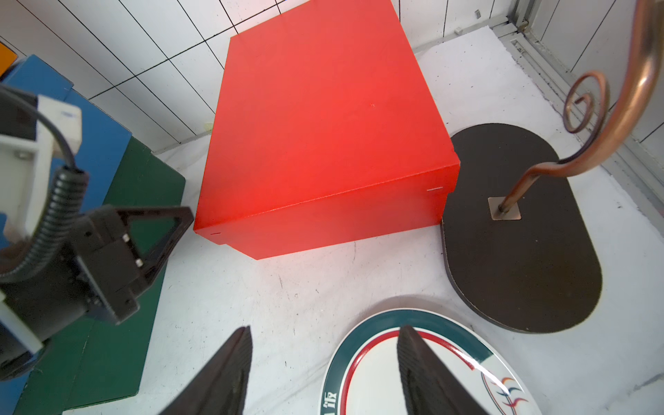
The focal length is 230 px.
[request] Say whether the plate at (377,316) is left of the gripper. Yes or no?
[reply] No.
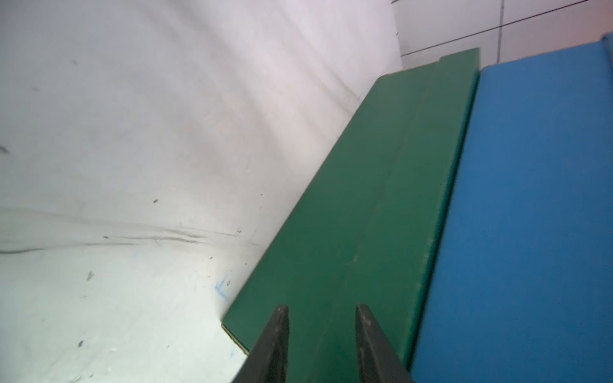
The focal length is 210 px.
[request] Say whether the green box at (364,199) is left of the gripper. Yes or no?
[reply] No.
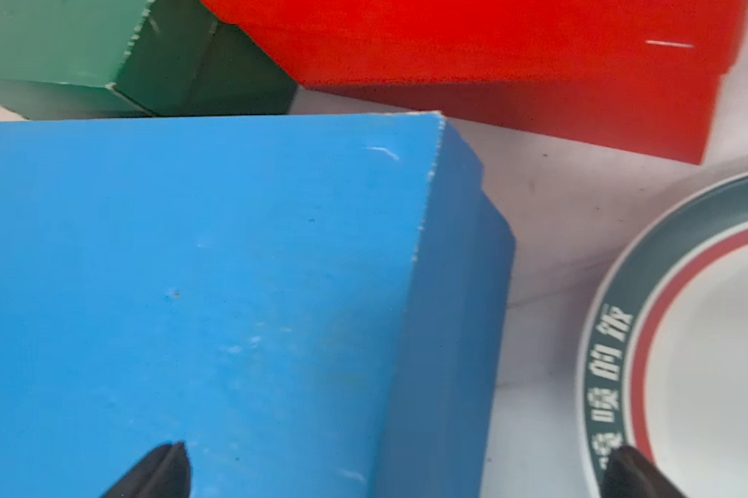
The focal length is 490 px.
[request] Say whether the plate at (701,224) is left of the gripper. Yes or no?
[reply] No.
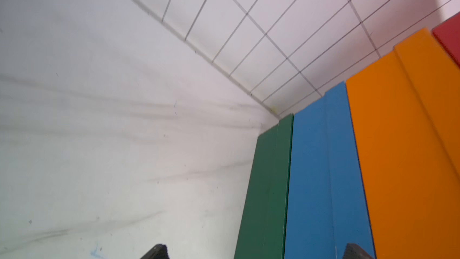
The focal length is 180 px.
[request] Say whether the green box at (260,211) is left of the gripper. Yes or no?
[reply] No.
